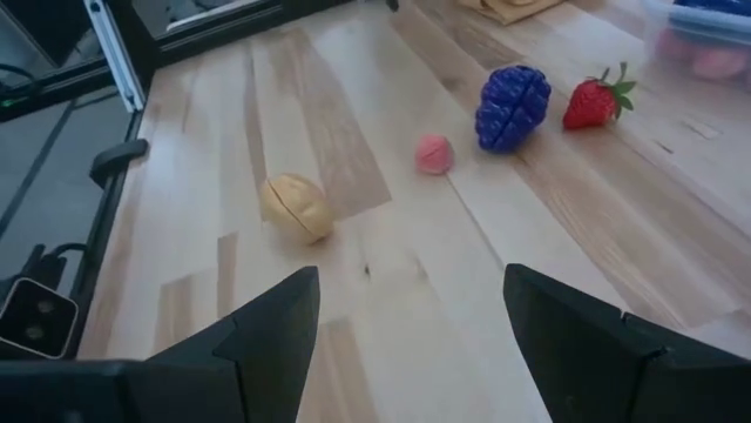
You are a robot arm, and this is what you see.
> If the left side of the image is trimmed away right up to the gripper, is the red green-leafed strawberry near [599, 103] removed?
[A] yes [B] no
B
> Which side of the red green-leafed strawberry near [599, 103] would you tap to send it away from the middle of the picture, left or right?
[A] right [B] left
B
